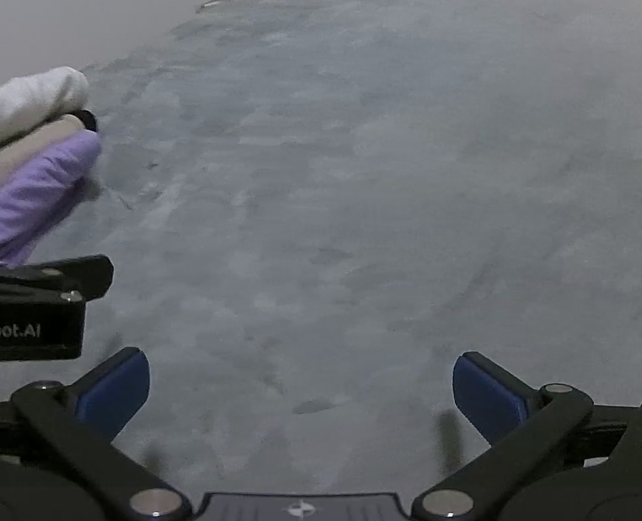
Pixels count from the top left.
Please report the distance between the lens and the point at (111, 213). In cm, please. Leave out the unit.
29.9
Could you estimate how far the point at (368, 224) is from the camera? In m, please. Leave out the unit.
0.247
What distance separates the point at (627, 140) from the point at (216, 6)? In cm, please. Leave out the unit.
62.9
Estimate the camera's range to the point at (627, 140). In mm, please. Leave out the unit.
263
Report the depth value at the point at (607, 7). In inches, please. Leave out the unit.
18.8
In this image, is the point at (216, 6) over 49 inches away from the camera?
No.
